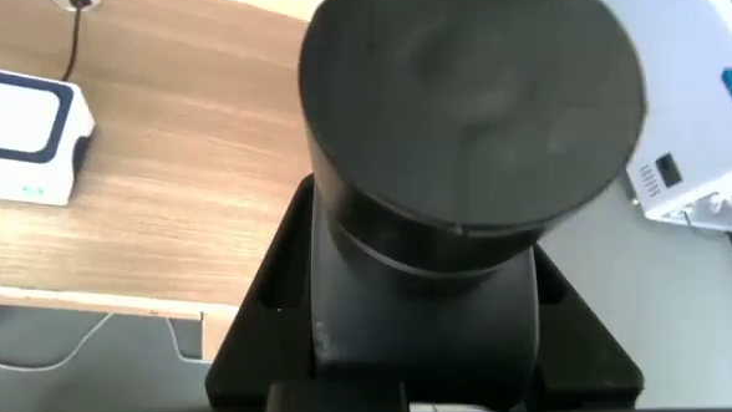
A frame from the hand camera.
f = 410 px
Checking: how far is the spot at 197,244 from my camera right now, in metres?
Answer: 0.457 metres
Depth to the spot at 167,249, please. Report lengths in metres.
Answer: 0.442 metres
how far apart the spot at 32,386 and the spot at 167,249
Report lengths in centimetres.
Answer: 80.8 centimetres
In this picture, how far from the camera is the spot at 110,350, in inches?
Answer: 39.1 inches
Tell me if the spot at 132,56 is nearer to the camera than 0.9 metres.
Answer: Yes
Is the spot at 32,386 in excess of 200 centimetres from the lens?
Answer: No
